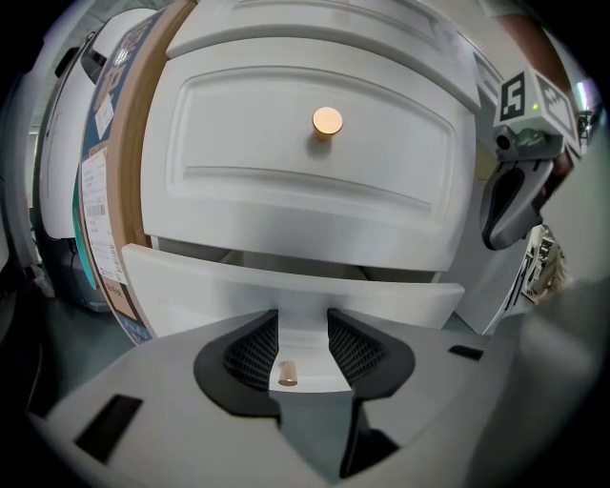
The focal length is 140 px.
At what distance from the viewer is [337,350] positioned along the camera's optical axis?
0.313ft

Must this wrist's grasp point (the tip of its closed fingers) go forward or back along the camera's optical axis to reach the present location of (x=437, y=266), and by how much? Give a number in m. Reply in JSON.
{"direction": "forward", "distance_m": 0.027}

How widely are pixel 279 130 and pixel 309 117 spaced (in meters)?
0.025

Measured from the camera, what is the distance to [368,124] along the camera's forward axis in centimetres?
9.2

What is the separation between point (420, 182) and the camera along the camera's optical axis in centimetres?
10.8

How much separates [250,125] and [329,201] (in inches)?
3.53

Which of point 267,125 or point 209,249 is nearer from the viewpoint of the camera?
point 267,125

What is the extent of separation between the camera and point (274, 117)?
0.090 m

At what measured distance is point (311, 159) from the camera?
103 mm

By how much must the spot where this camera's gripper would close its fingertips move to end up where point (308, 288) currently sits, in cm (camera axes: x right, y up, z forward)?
(-0.5, 1.6, 0.7)

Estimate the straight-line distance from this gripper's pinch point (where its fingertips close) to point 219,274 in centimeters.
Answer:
8.8

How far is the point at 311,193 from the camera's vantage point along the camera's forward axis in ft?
0.366

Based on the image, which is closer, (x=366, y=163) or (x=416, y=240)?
(x=366, y=163)

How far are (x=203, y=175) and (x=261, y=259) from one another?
0.300 ft

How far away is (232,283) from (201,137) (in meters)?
0.131

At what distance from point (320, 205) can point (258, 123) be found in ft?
0.274

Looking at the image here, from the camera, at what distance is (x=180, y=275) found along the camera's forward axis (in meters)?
0.116

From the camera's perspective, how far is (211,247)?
12.4cm

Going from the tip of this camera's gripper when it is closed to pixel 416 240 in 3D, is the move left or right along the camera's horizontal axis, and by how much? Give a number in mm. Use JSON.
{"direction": "right", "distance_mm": 107}

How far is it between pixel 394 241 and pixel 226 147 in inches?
6.74

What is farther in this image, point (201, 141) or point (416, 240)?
point (416, 240)

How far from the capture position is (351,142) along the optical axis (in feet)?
0.321

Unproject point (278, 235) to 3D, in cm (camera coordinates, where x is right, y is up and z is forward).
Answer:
(-2.2, 0.7, 12.2)

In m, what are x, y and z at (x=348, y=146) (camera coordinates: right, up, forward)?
(0.035, 0.077, 0.099)

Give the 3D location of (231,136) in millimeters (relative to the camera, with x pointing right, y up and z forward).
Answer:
(-59, 87, 93)
